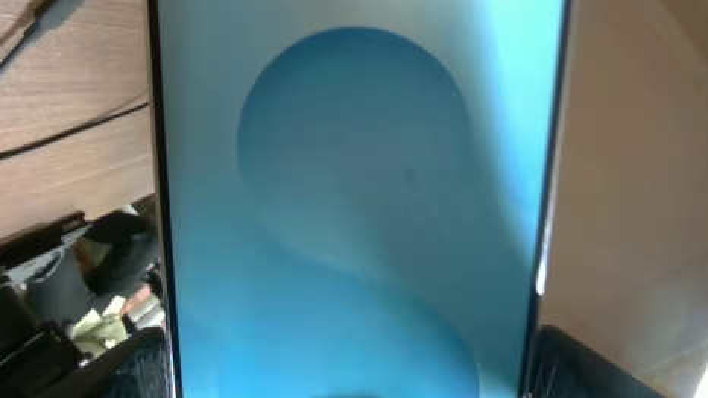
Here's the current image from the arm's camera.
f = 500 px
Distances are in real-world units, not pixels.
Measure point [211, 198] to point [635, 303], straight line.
37.6in
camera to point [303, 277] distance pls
3.6in
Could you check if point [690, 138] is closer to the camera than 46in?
yes
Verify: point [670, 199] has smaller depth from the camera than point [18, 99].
no
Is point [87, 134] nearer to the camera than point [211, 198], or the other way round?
point [211, 198]
